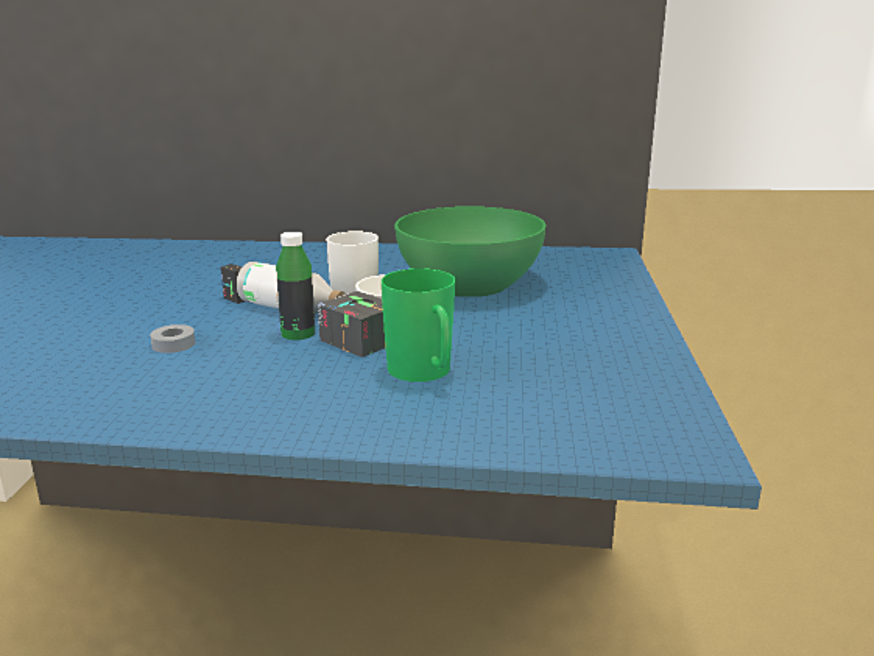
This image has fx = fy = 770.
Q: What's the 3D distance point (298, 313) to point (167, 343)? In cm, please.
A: 18.9
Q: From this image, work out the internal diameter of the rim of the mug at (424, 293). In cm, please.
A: 9.1
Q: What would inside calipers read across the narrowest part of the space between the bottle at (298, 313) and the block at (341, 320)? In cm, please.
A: 1.9
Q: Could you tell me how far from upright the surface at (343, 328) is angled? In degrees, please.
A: 0
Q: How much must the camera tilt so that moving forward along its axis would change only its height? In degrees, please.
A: 68
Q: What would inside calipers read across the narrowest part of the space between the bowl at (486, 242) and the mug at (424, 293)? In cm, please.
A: 18.0
